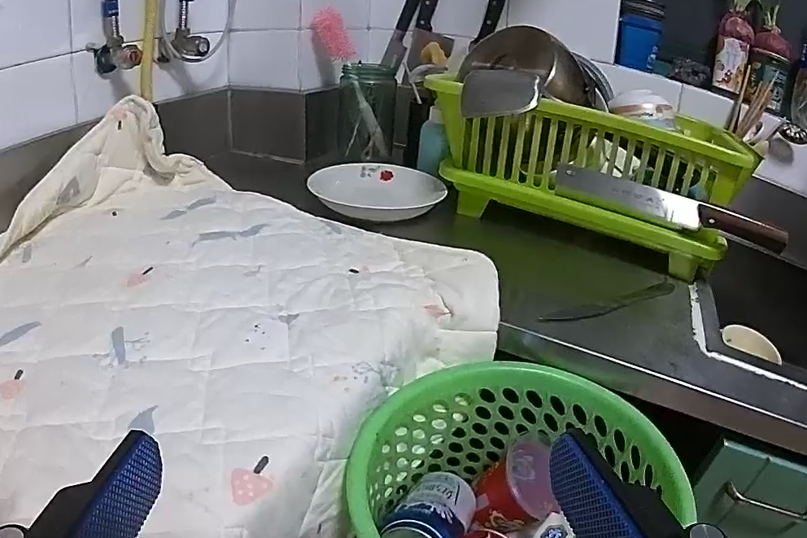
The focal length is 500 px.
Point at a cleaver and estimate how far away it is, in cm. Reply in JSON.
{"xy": [663, 212], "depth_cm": 49.2}
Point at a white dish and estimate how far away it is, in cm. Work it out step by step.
Pixel: (376, 191)
Edge pixels: (311, 193), (447, 193)
Span in pixels = 447 - 311 = 136 px
True span ≈ 18.0 cm
Distance = focal length * true span / span in pixels = 500 * 18.0 / 136 = 66.2 cm
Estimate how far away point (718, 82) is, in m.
0.649
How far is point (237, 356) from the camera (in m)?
0.376
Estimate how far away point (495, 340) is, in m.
0.440
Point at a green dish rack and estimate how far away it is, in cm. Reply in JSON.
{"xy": [595, 159], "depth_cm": 53.2}
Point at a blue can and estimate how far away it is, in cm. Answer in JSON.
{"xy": [427, 525], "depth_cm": 34.9}
